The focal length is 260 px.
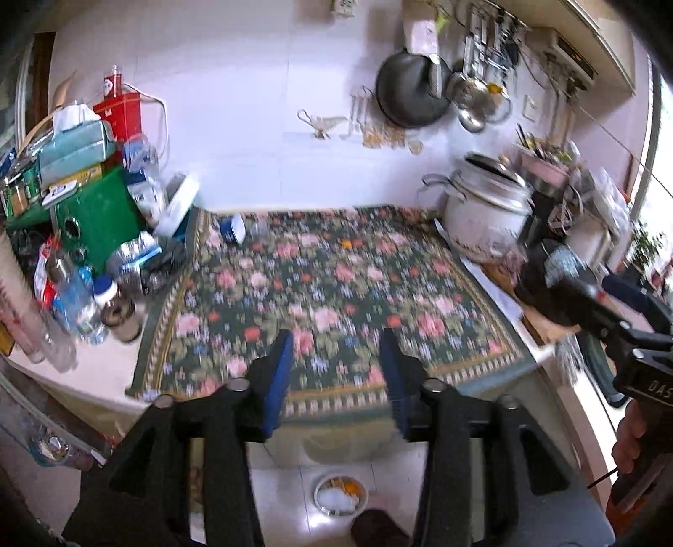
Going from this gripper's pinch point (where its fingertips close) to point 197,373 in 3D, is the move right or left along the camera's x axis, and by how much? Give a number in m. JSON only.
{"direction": "left", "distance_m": 0.216}

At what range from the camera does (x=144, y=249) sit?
1.466ft

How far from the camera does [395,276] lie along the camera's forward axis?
581 mm

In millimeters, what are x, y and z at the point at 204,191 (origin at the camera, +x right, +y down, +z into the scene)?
(-373, -227, 636)

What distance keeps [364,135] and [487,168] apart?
33.8 centimetres

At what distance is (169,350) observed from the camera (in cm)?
35.7

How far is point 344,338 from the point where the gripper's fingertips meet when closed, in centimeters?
31.1

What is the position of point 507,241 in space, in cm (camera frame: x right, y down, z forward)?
(46.9, -8.4, 59.3)

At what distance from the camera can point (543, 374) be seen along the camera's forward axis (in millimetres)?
434

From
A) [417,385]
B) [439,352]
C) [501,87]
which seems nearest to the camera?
[417,385]

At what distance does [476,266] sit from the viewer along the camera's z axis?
0.652 m

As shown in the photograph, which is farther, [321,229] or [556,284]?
[321,229]

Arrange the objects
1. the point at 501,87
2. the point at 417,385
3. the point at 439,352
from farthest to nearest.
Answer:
the point at 501,87 → the point at 439,352 → the point at 417,385

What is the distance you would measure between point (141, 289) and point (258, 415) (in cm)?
48.5

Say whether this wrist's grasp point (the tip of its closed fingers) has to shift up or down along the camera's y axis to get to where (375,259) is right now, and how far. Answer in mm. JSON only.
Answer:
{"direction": "up", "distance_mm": 65}

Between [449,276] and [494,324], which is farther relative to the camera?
[449,276]

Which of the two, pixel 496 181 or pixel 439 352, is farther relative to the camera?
pixel 496 181

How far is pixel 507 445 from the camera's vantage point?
0.047m

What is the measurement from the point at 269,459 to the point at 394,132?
3.285 feet

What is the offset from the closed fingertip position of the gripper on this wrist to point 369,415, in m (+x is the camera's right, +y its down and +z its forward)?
(0.049, 0.173, 0.202)

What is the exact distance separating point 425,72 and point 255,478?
55.23 inches

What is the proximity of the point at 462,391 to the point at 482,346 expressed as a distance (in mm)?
123

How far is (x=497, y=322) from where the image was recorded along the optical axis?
19.24 inches

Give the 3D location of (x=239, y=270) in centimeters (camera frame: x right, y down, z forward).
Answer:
(-21.2, -0.3, 54.3)

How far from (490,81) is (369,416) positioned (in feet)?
2.786

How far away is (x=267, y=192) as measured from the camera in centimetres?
68.3

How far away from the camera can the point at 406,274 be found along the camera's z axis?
59.2 cm
